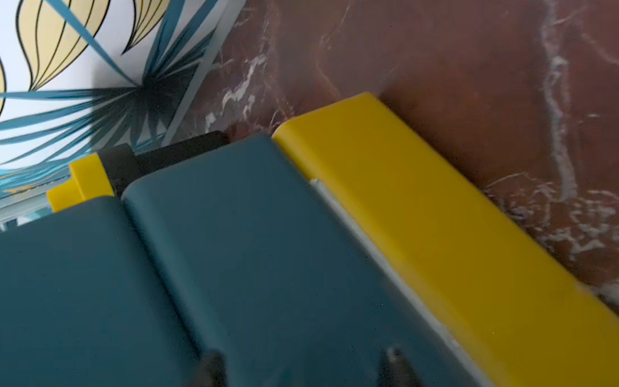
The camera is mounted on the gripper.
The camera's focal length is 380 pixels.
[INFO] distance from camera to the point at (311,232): 6.4 in
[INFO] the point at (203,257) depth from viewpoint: 5.6 in
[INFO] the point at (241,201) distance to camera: 6.3 in
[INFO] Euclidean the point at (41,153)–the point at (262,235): 20.5 in
